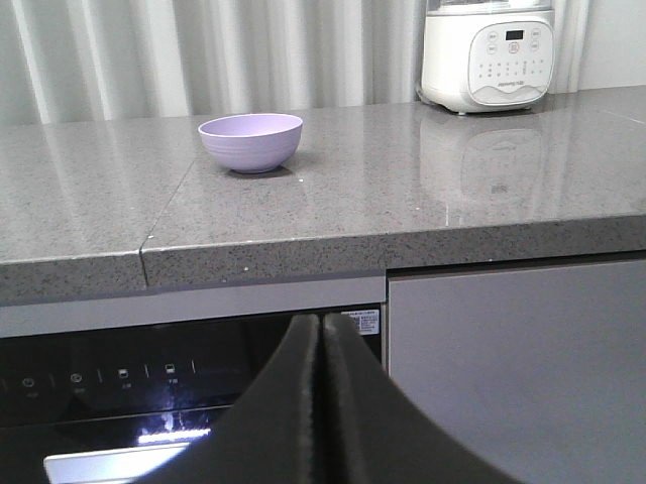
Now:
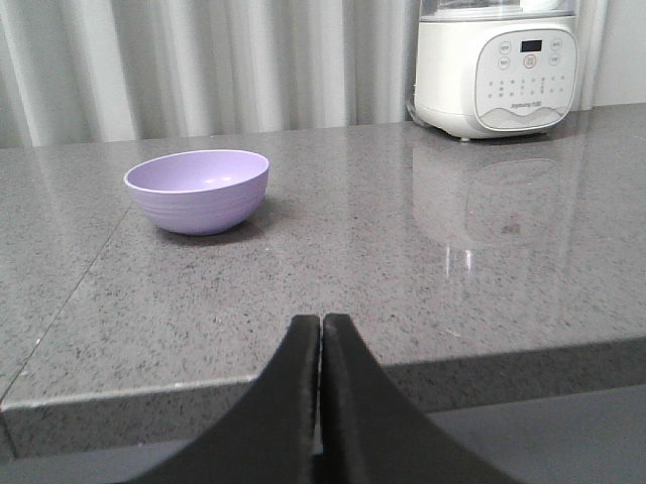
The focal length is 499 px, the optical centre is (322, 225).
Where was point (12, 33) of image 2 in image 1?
[93, 26]
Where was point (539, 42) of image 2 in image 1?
[521, 32]
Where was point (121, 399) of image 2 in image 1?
[214, 248]
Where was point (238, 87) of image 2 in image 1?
[274, 72]
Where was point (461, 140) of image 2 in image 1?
[458, 114]
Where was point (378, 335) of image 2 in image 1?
[375, 220]
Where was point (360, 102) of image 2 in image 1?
[377, 85]
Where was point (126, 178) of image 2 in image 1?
[200, 129]
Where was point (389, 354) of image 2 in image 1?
[382, 228]
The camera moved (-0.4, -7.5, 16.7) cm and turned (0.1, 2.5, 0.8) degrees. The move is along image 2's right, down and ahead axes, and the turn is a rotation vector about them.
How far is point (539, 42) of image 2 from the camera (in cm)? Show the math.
Same point in image 1: (521, 32)
Lens distortion: small
Without the rotation = (521, 32) rotated by (-0.1, -2.5, -0.8) degrees = (493, 34)
Disparity in x = 493 - 539 = -46 px
Pixels from centre = 493 - 322 = 171 px
Depth = (focal length · move right - pixels from centre · move ahead) / disparity = (499 · (-0.4) - 171 · 16.7) / (-46) = (-199.6 - 2855.7) / (-46) = -3055.3 / (-46) = 66.4 cm
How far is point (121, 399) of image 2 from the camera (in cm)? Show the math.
Same point in image 1: (214, 248)
Lens distortion: small
Without the rotation = (214, 248) rotated by (-0.1, -2.5, -0.8) degrees = (191, 251)
Disparity in y = 251 - 399 = -148 px
Pixels from centre = 251 - 225 = 26 px
Depth = (focal length · move down - pixels from centre · move ahead) / disparity = (499 · (-7.5) - 26 · 16.7) / (-148) = (-3742.5 - 434.2) / (-148) = -4176.7 / (-148) = 28.2 cm
